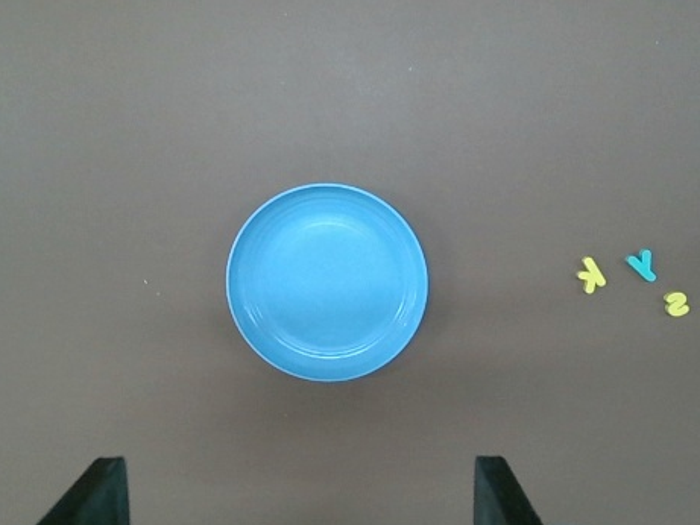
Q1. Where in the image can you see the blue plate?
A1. (327, 282)

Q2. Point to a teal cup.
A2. I can't answer that: there isn't a teal cup in the photo.

